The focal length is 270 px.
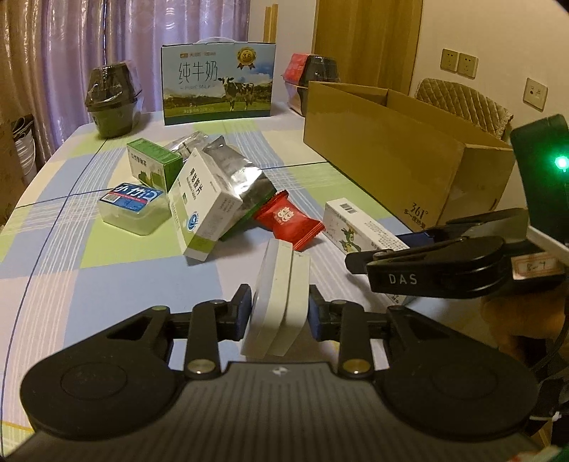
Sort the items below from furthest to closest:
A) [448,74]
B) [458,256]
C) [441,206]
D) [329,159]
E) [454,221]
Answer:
[448,74]
[329,159]
[441,206]
[454,221]
[458,256]

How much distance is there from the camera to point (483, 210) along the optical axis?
0.319m

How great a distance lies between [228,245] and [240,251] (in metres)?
0.016

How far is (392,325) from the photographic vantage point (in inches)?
3.29

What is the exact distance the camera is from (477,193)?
274mm

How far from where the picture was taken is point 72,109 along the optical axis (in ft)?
3.555

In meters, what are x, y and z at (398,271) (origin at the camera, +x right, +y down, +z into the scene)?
(0.068, 0.026, 0.141)

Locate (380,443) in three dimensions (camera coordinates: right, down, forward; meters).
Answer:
(0.019, 0.041, 0.035)

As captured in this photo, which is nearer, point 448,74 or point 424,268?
point 424,268

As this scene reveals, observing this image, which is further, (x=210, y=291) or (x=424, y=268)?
(x=210, y=291)

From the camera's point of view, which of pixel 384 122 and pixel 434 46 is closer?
pixel 384 122

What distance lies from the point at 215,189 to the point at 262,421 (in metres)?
0.200

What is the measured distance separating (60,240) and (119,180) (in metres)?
0.150

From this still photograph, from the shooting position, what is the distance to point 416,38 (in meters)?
0.803

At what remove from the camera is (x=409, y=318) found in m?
0.084

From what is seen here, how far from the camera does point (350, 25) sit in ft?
2.320

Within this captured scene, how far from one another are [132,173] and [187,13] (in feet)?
4.355

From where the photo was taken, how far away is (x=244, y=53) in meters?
0.531

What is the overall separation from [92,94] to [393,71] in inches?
41.51

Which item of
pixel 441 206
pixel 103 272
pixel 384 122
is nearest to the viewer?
pixel 103 272

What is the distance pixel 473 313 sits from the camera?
207 mm

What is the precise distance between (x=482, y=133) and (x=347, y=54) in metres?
0.637

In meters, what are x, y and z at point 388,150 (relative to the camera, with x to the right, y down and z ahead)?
(0.140, -0.099, 0.313)
